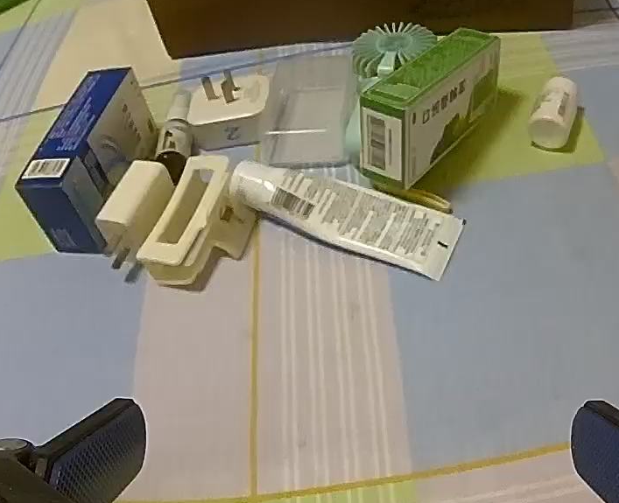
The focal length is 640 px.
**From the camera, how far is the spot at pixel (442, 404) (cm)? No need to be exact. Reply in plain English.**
The estimated depth of the spot at pixel (442, 404) from the camera is 31 cm.

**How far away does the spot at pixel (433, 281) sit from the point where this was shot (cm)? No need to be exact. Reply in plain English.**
The spot at pixel (433, 281) appears at a camera distance of 35 cm.

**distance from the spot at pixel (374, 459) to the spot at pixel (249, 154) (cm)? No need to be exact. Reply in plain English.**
The actual distance between the spot at pixel (374, 459) and the spot at pixel (249, 154) is close to 24 cm.

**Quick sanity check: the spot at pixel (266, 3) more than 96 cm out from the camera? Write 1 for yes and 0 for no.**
0

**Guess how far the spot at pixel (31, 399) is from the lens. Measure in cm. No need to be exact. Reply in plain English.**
The distance from the camera to the spot at pixel (31, 399) is 36 cm.

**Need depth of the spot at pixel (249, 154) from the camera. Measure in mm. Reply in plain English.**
The distance from the camera to the spot at pixel (249, 154) is 451 mm.

